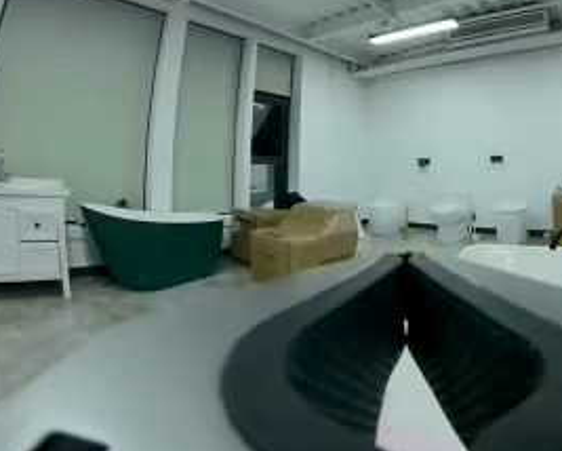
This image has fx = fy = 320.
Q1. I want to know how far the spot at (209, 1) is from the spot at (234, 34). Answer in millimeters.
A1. About 580 millimeters.

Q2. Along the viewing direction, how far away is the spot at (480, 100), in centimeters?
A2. About 346.4 centimeters.

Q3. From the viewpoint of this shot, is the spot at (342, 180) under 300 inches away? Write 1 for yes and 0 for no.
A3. 1

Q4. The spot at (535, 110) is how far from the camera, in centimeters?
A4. About 294.2 centimeters.

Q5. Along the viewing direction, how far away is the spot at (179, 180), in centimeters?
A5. About 352.2 centimeters.

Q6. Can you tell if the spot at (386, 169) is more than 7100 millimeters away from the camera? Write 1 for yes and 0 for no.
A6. 0

